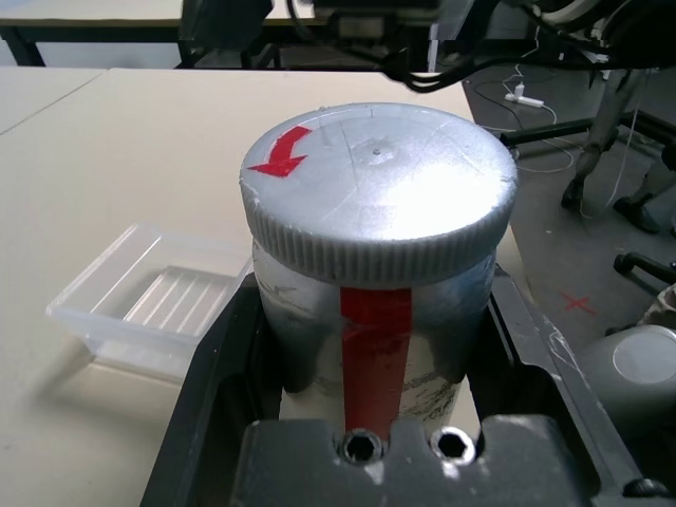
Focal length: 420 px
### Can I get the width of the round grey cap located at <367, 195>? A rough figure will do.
5 centimetres

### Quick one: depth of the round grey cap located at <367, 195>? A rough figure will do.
7 centimetres

